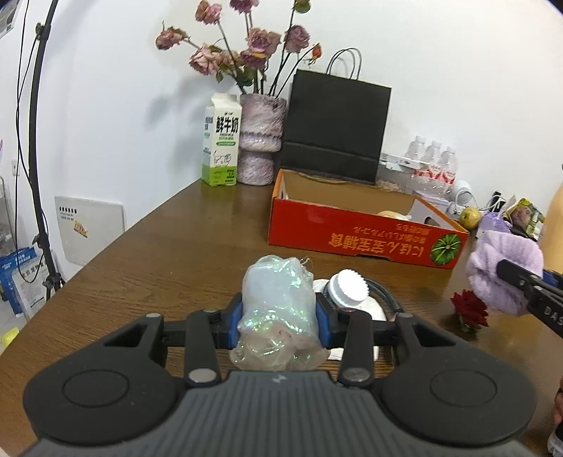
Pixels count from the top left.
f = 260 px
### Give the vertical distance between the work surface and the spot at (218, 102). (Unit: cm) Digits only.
21.3

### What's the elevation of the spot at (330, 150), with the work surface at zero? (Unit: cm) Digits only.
12.4

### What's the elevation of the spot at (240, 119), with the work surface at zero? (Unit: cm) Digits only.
17.2

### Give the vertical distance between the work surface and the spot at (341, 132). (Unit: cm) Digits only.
17.5

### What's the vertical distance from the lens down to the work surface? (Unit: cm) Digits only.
17.2

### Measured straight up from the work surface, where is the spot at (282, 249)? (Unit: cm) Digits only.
0.0

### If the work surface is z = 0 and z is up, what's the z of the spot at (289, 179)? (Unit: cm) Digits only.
5.5

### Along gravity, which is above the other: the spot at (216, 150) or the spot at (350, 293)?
spot at (216, 150)

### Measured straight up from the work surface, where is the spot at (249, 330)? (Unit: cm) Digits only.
9.0

